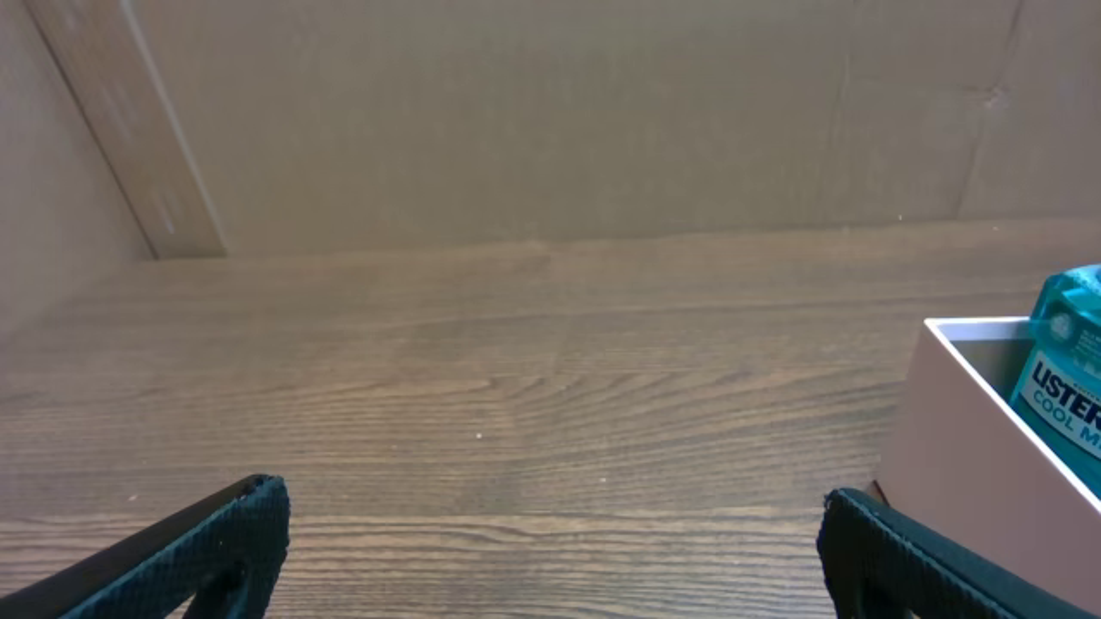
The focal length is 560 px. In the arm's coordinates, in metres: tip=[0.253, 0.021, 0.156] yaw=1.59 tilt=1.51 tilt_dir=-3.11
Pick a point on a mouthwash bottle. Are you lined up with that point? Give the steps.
Mouthwash bottle: pixel (1057, 392)
Where the gripper would land if lowered vertically: below the picture
Offset right in the picture ≈ 0.199 m
Offset up in the picture ≈ 0.112 m
Picture right, in the arm's axes = (cos(yaw), sin(yaw)) = (cos(1.59), sin(1.59)) = (-0.019, 1.000)
Picture up, in the arm's axes = (-sin(yaw), cos(yaw)) = (-1.000, -0.019)
Move = offset right × picture right + offset up × picture up = 0.199 × (-0.019, 1.000) + 0.112 × (-1.000, -0.019) = (-0.116, 0.197) m
Goal = tip + move = (0.253, 0.021) + (-0.116, 0.197) = (0.137, 0.218) m
Length of the move = √((-0.116)² + 0.197²) = 0.229 m
Lined up (within 0.02 m)? 0.229 ≥ 0.02, so no
